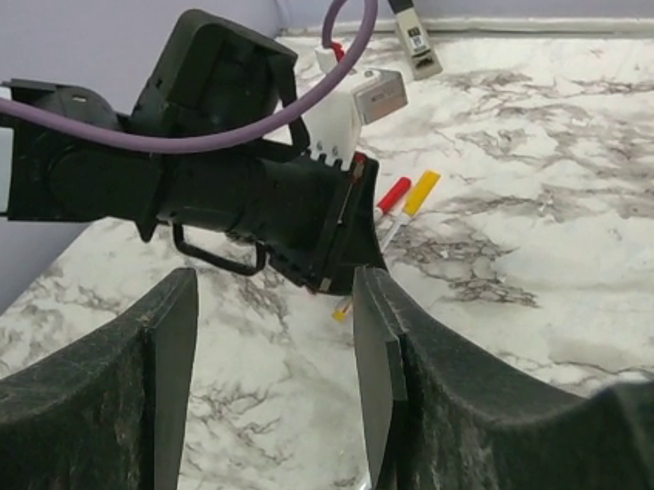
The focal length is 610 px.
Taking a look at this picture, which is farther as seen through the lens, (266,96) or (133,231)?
(133,231)

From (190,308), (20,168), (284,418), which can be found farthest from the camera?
(284,418)

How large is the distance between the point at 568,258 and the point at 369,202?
15.7 centimetres

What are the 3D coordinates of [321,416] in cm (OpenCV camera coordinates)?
(-0.4, 12.4, 44.8)

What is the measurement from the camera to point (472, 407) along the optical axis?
2.57 inches

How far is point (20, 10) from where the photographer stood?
0.65m

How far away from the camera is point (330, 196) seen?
1.325 feet

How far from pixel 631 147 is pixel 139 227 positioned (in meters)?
0.40

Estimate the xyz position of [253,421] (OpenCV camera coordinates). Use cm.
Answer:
(-5.6, 13.3, 46.7)

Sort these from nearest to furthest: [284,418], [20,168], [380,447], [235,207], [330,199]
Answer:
[380,447] → [20,168] → [235,207] → [330,199] → [284,418]

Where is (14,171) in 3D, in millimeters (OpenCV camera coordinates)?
(-154, -36, 290)

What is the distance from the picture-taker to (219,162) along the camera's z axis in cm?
35.5

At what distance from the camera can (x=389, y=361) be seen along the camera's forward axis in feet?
0.30

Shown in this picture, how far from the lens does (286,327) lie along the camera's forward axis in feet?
1.69

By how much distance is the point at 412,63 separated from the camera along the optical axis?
68.1 centimetres

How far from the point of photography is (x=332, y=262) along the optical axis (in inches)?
16.22

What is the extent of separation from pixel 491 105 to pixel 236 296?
314 millimetres

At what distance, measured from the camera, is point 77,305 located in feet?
2.13

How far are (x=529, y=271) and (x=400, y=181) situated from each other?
0.16 metres

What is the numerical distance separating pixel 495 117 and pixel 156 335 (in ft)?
1.79

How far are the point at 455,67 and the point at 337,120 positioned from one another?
33.7 centimetres

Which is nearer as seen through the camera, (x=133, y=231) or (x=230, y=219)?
(x=230, y=219)

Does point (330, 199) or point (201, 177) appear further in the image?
point (330, 199)
